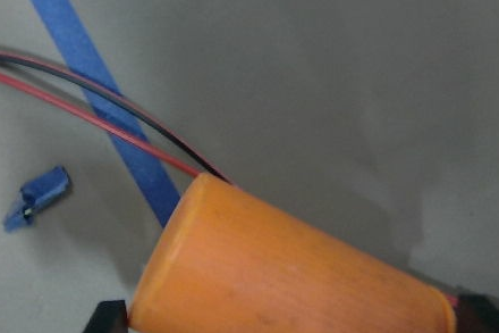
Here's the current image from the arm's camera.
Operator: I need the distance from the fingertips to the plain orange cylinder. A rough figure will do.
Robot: 5 cm.
